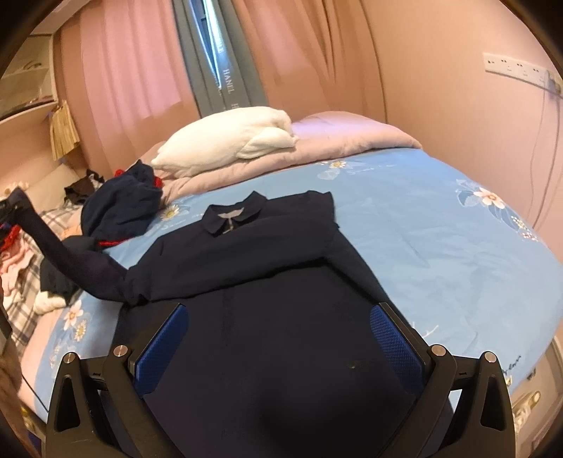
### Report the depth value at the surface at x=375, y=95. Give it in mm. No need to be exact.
It's 1208 mm away.

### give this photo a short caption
dark garment laid out on a bed

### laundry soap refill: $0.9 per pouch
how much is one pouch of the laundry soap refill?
$0.9

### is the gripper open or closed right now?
it's open

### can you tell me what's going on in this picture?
a dark long-sleeved garment is spread over a bed with a light blue floral sheet, with gripper jaws in the foreground, more clothes piled on the left and pink curtains behind.

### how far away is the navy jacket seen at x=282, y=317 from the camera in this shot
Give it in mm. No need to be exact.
Somewhere near 292 mm.

